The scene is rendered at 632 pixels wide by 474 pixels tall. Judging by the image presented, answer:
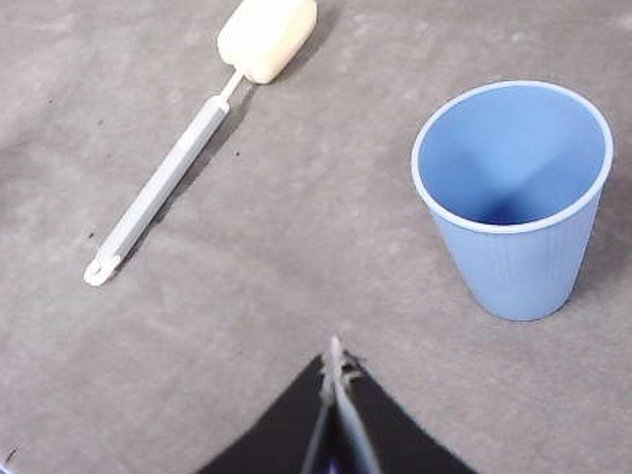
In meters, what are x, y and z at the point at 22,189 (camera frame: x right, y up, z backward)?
(-0.238, 0.039, -0.540)

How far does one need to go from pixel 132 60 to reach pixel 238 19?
14.4cm

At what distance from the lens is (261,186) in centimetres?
46.1

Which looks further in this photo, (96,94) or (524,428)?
(96,94)

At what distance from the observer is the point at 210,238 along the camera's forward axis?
1.473 ft

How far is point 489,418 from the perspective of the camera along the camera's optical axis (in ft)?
1.068

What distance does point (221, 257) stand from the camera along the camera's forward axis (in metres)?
0.437

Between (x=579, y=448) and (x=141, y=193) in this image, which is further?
(x=141, y=193)

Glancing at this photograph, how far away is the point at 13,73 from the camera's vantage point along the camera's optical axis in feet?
2.111

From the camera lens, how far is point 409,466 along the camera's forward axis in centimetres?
8.6

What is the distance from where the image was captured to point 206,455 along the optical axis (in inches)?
14.21

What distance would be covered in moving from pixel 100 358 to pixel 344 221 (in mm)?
178

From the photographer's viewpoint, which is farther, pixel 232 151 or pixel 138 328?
pixel 232 151

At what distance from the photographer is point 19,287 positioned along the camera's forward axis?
478 mm

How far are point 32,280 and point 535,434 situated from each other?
0.356m

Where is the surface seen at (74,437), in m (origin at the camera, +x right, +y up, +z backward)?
(-0.144, -0.119, -0.394)

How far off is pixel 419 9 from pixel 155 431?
36.5 centimetres

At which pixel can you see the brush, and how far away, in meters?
[186,147], 0.491 meters

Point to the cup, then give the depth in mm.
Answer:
(515, 190), 339 mm
